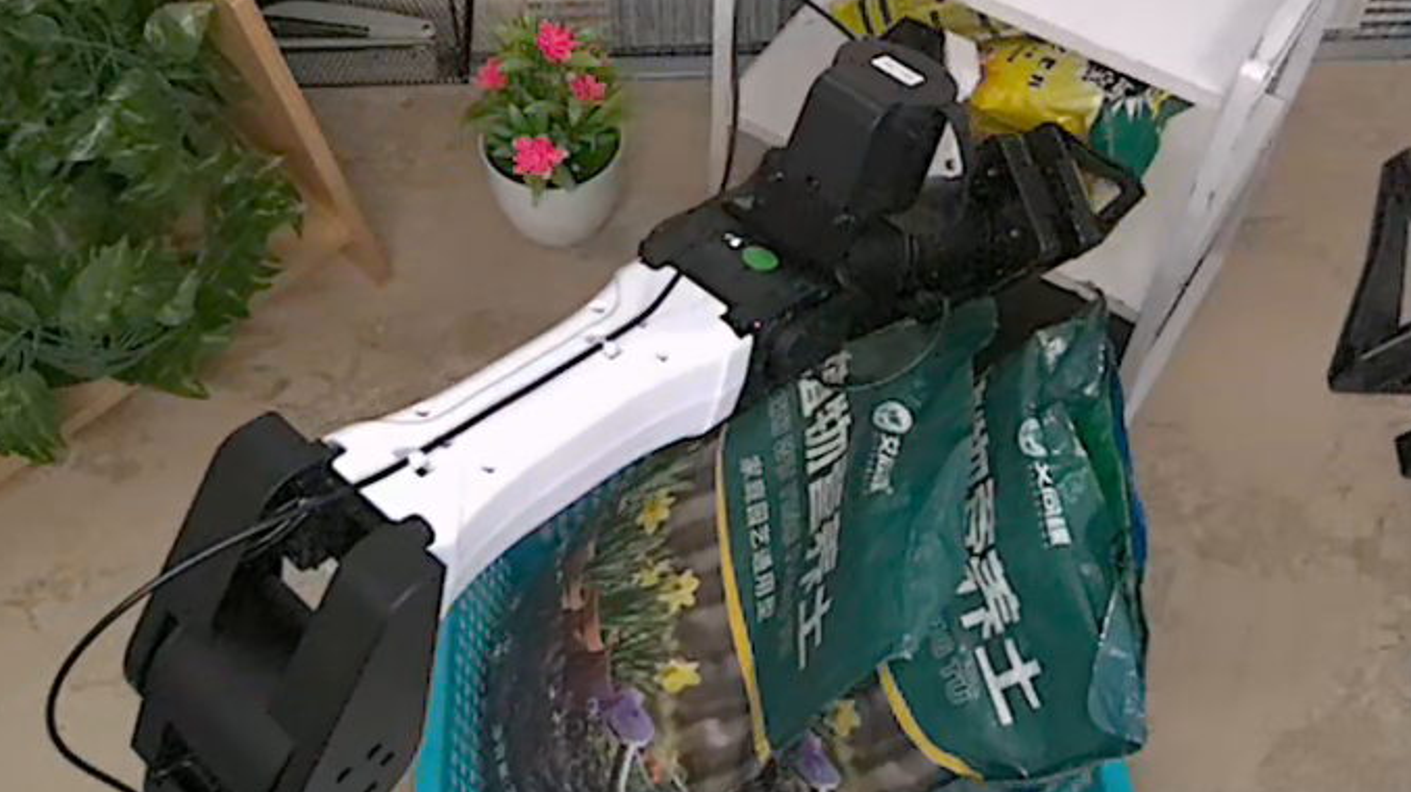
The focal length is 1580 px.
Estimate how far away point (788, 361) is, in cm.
66.2
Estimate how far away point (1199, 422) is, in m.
1.04
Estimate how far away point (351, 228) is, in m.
1.04
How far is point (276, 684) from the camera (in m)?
0.53
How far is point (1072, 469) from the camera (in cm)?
70.8
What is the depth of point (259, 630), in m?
0.55
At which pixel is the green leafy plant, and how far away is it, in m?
(38, 165), 0.862 m
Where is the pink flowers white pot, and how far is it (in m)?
(551, 124), 1.008 m
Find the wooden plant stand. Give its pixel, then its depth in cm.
(328, 207), 102.5 cm
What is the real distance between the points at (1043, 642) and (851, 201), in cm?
20.6
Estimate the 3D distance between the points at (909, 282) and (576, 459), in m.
0.22
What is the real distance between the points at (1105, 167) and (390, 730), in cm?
46.0
